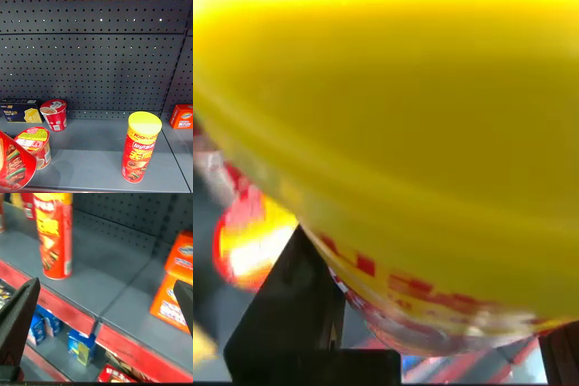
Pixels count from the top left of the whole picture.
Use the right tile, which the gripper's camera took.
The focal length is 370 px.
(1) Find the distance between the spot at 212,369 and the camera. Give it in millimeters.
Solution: 311mm or so.
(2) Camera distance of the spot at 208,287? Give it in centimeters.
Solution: Looks like 36.6cm.
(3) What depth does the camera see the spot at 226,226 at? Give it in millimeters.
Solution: 281mm from the camera.
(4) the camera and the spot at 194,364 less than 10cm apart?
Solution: no
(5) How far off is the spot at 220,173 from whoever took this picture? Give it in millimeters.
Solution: Close to 354mm.
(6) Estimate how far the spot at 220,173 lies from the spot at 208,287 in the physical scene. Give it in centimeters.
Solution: About 11.4cm, straight-line.
